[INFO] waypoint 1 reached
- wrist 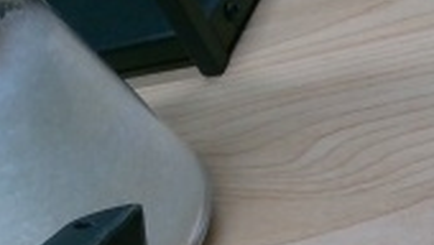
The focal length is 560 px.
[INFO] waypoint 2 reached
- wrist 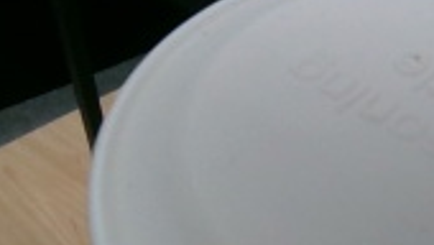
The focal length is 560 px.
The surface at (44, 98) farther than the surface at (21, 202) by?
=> About 108.0 cm.
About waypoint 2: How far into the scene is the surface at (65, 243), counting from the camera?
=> About 52.6 cm.
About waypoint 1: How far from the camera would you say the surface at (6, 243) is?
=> About 18.1 cm.
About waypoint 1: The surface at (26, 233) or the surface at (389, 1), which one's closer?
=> The surface at (26, 233).
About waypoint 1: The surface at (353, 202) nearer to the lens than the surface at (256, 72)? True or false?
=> True.
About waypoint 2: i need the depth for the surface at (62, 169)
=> About 60.3 cm.
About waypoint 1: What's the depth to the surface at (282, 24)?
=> About 31.9 cm.
